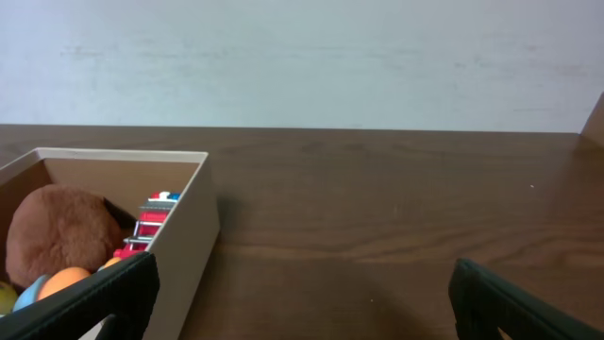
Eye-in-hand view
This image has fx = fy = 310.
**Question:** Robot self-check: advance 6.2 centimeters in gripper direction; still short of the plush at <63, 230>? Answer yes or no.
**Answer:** yes

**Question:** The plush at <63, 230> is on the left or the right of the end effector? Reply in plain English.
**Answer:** The plush at <63, 230>? left.

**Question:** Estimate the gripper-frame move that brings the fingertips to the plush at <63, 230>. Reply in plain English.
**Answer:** Go 19.5 centimeters left, 7.9 centimeters down and 13.3 centimeters forward.

